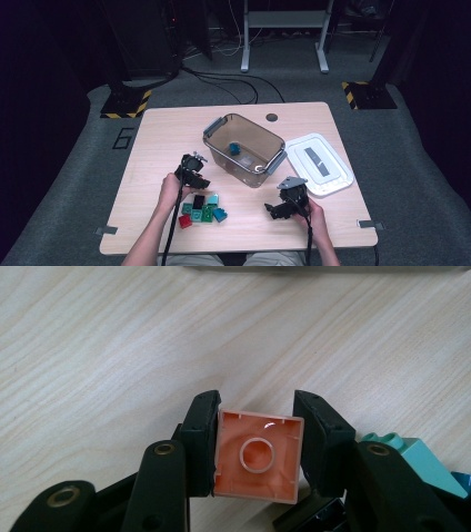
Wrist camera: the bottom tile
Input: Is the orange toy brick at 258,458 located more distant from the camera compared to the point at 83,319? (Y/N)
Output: N
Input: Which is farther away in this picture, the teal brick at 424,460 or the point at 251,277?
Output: the point at 251,277
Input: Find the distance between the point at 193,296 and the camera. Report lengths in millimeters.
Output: 142 millimeters
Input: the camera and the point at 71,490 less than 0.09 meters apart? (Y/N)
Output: Y
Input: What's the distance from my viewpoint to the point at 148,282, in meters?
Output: 0.143 meters
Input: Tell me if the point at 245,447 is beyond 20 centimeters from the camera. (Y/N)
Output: N
